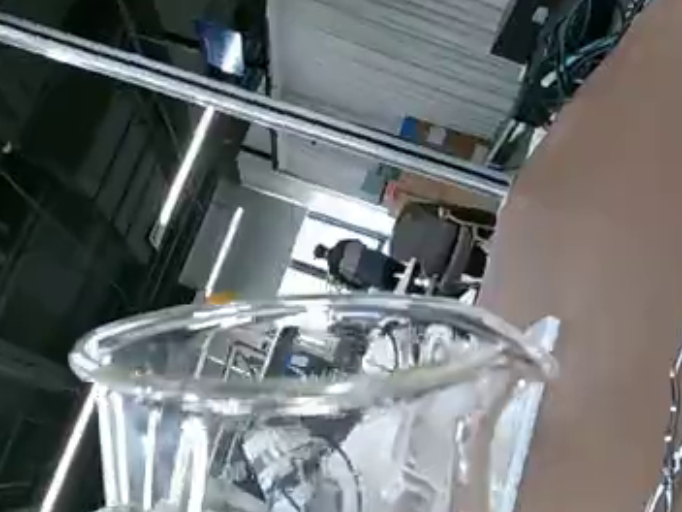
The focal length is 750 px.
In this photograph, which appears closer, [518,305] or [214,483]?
[214,483]

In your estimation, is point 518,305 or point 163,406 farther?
point 518,305

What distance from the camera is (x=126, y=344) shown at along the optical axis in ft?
0.494

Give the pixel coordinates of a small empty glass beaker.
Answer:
[309,499]

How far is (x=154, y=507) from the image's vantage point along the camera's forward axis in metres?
0.116

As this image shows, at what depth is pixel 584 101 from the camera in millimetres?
942

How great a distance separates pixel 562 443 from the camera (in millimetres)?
617

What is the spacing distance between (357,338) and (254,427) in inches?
2.32

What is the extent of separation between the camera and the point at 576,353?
0.658 meters

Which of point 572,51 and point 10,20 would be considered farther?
point 10,20

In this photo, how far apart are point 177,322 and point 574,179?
78.1cm

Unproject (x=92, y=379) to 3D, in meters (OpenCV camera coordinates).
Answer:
(-0.040, 0.020, 0.124)

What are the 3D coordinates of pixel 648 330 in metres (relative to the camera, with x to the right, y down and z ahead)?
(0.216, 0.052, 0.516)

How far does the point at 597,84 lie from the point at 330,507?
0.883 metres

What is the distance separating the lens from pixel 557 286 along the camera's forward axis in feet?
2.617

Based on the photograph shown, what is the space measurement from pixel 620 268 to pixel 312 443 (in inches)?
21.82

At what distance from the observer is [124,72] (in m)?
1.365

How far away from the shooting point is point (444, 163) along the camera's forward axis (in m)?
1.325
